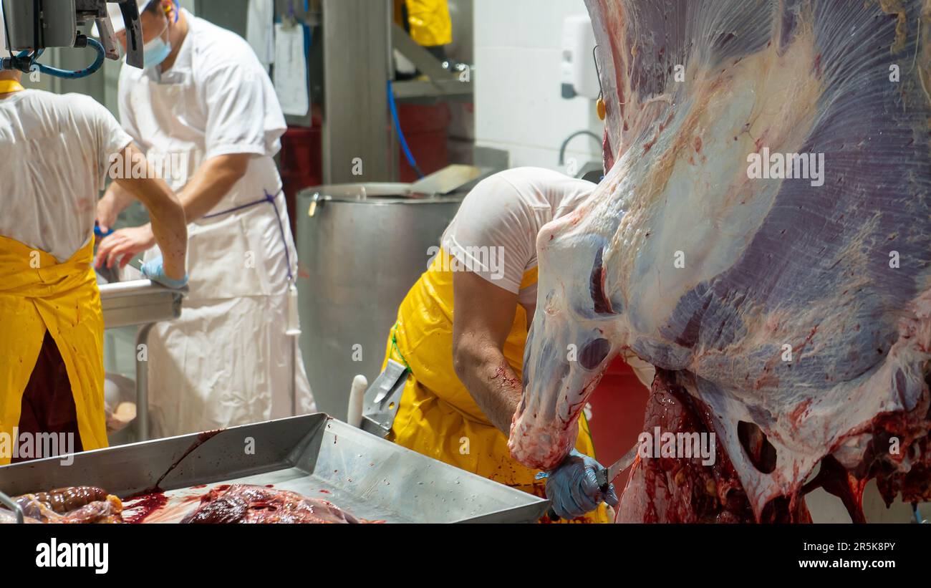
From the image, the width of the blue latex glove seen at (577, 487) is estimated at 0.11 metres.
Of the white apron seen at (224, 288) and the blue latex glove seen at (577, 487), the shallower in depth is the blue latex glove.
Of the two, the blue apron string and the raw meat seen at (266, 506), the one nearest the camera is the raw meat.
